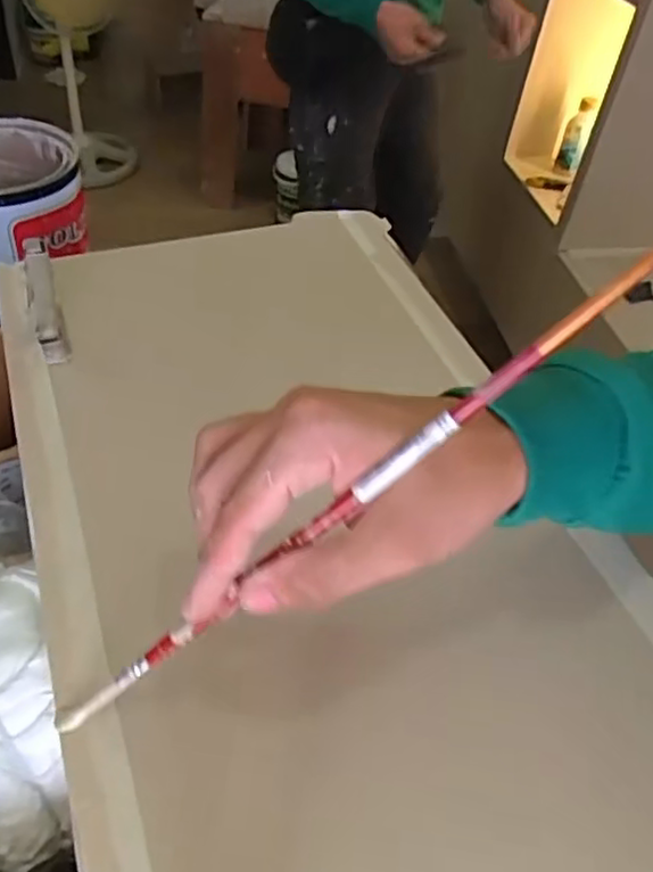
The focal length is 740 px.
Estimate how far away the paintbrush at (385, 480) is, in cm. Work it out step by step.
Edges: (62, 734), (652, 255)
Real size parallel to the image plane: about 29.0 cm
Size in pixels = sqrt((652 - 62)^2 + (734 - 255)^2) = 760 px
Distance from the camera = focal length * real size / size in pixels = 740 * 29.0 / 760 = 28.2 cm
